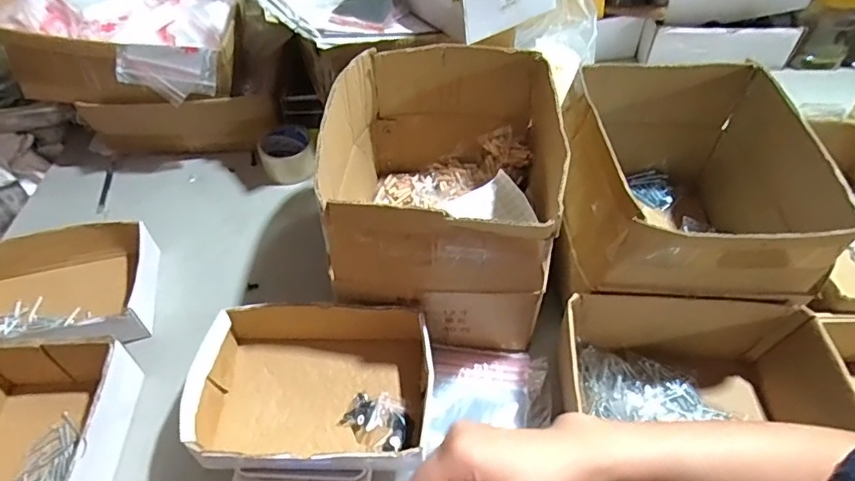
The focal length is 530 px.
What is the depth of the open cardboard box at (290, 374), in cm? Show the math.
Opposite edges: (184, 387), (433, 387)
Real span: about 27.8 cm
Span in the image = 433 - 184 = 249 px
Distance = focal length * real span / span in the image = 530 * 27.8 / 249 = 59.2 cm
